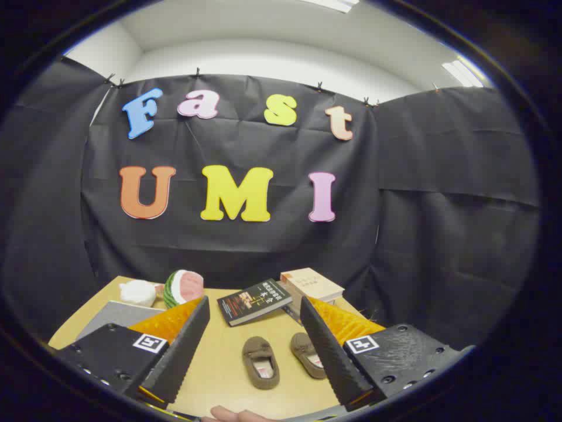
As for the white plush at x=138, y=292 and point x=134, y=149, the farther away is point x=134, y=149.
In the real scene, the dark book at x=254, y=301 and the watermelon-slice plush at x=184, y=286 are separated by 265 millimeters, point to point.
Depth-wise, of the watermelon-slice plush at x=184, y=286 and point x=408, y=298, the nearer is the watermelon-slice plush at x=184, y=286.
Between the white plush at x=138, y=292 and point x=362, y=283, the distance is 1311 millimeters.
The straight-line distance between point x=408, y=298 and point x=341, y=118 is 1410 millimeters.
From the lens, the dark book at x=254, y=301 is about 606 millimeters away.
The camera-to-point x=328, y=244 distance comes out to 1062 millimeters.
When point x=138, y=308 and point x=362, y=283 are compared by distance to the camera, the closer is point x=138, y=308.
